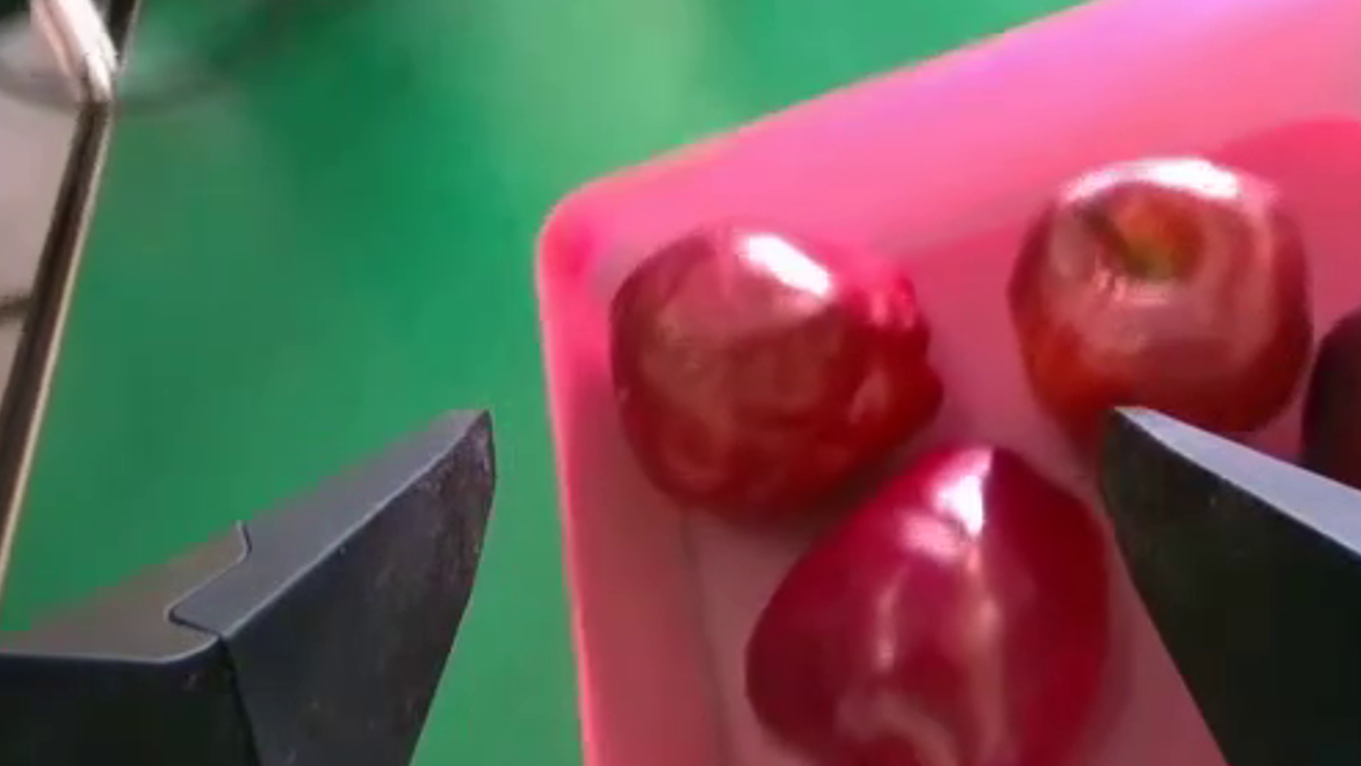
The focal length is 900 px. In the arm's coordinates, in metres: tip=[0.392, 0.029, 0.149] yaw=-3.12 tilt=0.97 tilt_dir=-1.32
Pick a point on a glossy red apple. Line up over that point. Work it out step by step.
Glossy red apple: pixel (925, 656)
Where the gripper would land: (932, 635)
Error right in the picture ≈ -0.002 m
Error up in the picture ≈ -0.004 m
Picture right, in the arm's axes = (cos(yaw), sin(yaw)) = (cos(-3.12), sin(-3.12)) = (-1.000, -0.022)
Picture up, in the arm's axes = (-sin(yaw), cos(yaw)) = (0.022, -1.000)
Move = error right × picture right + error up × picture up = -0.002 × (-1.000, -0.022) + (-0.004) × (0.022, -1.000) = (0.002, 0.004) m
Target = tip + move = (0.392, 0.029) + (0.002, 0.004) = (0.394, 0.033) m
Distance to move = √(0.002² + 0.004²) = 0.004 m
Lined up already (within 0.02 m)? 0.004 < 0.02, so yes
